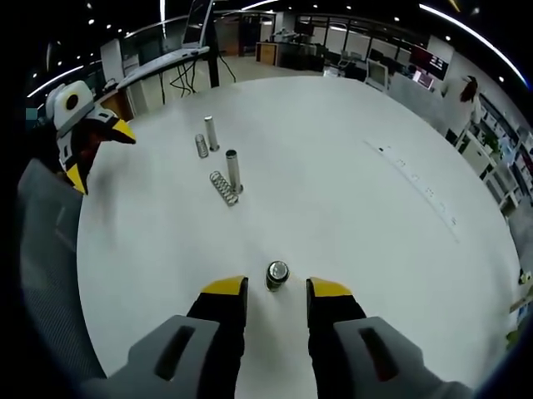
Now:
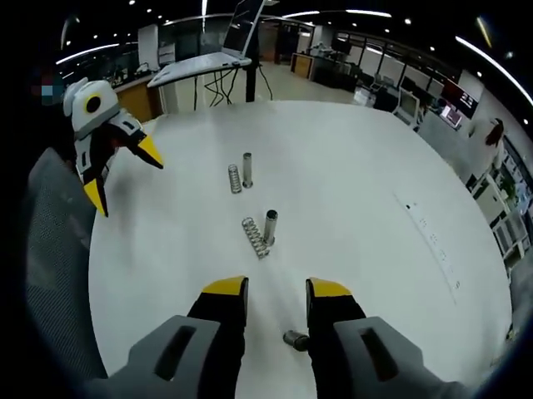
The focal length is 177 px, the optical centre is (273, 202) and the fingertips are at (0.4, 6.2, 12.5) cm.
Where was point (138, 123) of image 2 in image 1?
[112, 112]
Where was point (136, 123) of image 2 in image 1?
[110, 112]
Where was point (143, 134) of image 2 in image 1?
[117, 119]
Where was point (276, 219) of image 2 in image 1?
[236, 157]
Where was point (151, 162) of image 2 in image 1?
[125, 140]
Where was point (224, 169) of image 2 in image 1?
[192, 142]
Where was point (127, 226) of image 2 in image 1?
[109, 214]
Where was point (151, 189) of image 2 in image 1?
[129, 175]
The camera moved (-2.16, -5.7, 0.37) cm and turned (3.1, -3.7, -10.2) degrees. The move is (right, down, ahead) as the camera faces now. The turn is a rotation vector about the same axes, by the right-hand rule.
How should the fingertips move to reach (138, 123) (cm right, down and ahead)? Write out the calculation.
In image 1: (112, 112)
Lens distortion: too large to triangulate
Depth ≈ 17.0 cm
Right of the camera ≈ -18.4 cm
Down from the camera ≈ -10.9 cm
Offset = (right, down, depth) - fingertips = (-18.4, -10.9, 17.0) - (0.4, 6.2, 12.5) = (-18.8, -17.1, 4.5) cm
Is that point where the fingertips would close? no
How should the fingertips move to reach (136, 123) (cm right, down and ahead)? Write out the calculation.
In image 1: (110, 112)
Lens distortion: too large to triangulate
Depth ≈ 16.8 cm
Right of the camera ≈ -18.6 cm
Down from the camera ≈ -10.9 cm
Offset = (right, down, depth) - fingertips = (-18.6, -10.9, 16.8) - (0.4, 6.2, 12.5) = (-19.0, -17.1, 4.3) cm
Is that point where the fingertips would close? no
